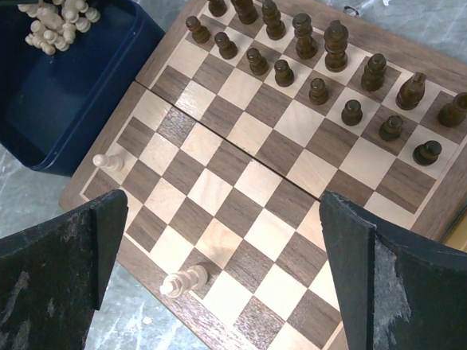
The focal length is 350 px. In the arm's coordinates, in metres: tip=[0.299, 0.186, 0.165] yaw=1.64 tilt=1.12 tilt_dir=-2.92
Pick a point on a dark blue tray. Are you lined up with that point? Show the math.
Dark blue tray: at (40, 99)
Going straight down, the gripper lands at: (277, 216)
Error right in the image: about -0.279 m
Error up in the image: about 0.141 m
Image right, in the arm's axes = (cos(yaw), sin(yaw)) = (cos(1.64), sin(1.64)) = (-0.069, 0.998)
Image up, in the arm's axes = (-sin(yaw), cos(yaw)) = (-0.998, -0.069)
Move = error right * image right + error up * image up = -0.279 * (-0.069, 0.998) + 0.141 * (-0.998, -0.069) = (-0.121, -0.288) m
Goal = tip + move = (0.299, 0.186) + (-0.121, -0.288) = (0.178, -0.102) m
Distance to move = sqrt((-0.121)^2 + (-0.288)^2) = 0.312 m
Lined up (within 0.02 m)? 0.312 >= 0.02, so no
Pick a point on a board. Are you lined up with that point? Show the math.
Board: at (209, 127)
Going straight down, the gripper lands at: (277, 216)
Error right in the image: about -0.059 m
Error up in the image: about 0.078 m
Image right, in the arm's axes = (cos(yaw), sin(yaw)) = (cos(1.64), sin(1.64)) = (-0.069, 0.998)
Image up, in the arm's axes = (-sin(yaw), cos(yaw)) = (-0.998, -0.069)
Move = error right * image right + error up * image up = -0.059 * (-0.069, 0.998) + 0.078 * (-0.998, -0.069) = (-0.074, -0.064) m
Goal = tip + move = (0.299, 0.186) + (-0.074, -0.064) = (0.225, 0.122) m
Distance to move = sqrt((-0.074)^2 + (-0.064)^2) = 0.098 m
Lined up (within 0.02 m)? 0.098 >= 0.02, so no
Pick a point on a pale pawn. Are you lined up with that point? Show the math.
Pale pawn: at (108, 162)
Going straight down, the gripper lands at: (277, 216)
Error right in the image: about -0.147 m
Error up in the image: about 0.049 m
Image right, in the arm's axes = (cos(yaw), sin(yaw)) = (cos(1.64), sin(1.64)) = (-0.069, 0.998)
Image up, in the arm's axes = (-sin(yaw), cos(yaw)) = (-0.998, -0.069)
Move = error right * image right + error up * image up = -0.147 * (-0.069, 0.998) + 0.049 * (-0.998, -0.069) = (-0.039, -0.150) m
Goal = tip + move = (0.299, 0.186) + (-0.039, -0.150) = (0.260, 0.036) m
Distance to move = sqrt((-0.039)^2 + (-0.150)^2) = 0.155 m
Lined up (within 0.02 m)? 0.155 >= 0.02, so no
